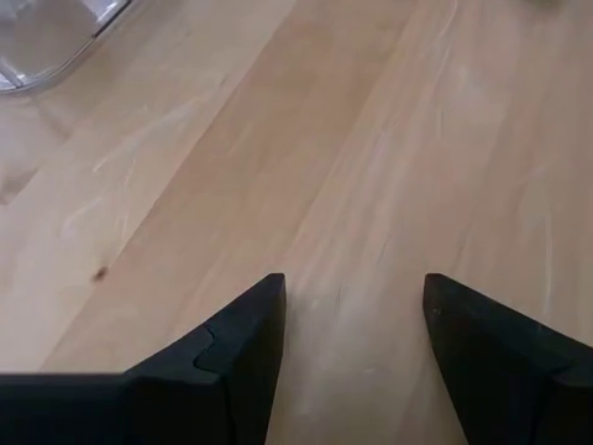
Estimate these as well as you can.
pixel (325, 245) distance from viewpoint - 118 mm
pixel (230, 229) or pixel (177, 35) in front - pixel (230, 229)
Euclidean distance pixel (177, 35) to pixel (325, 245) - 112 mm
pixel (45, 234) range from camera - 130 mm
